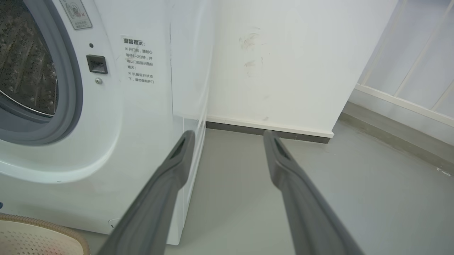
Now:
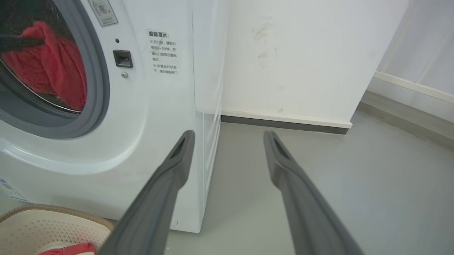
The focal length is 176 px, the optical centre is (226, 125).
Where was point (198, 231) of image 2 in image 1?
[176, 243]
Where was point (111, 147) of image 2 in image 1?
[84, 155]
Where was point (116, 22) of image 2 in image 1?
[90, 26]
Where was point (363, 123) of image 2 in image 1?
[344, 133]
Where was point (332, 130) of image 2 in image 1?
[315, 139]
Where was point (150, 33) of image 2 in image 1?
[125, 40]
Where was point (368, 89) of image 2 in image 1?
[349, 100]
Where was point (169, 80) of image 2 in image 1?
[145, 89]
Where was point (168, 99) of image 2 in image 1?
[144, 108]
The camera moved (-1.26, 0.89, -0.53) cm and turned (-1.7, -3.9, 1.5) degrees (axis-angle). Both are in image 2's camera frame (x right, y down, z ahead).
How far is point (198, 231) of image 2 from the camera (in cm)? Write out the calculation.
Same point in image 1: (176, 243)
Lens distortion: small
With the camera's turn undone = (176, 243) rotated by (1.7, 3.9, -1.5) degrees = (192, 235)
Shift in x = 192 - 198 = -6 px, too small to triangulate
Estimated depth ≈ 48.3 cm
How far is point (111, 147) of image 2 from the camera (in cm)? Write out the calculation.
Same point in image 1: (84, 155)
Lens distortion: small
With the camera's turn undone = (84, 155) rotated by (1.7, 3.9, -1.5) degrees = (104, 152)
Shift in x = 104 - 111 = -7 px, too small to triangulate
Estimated depth ≈ 34.0 cm
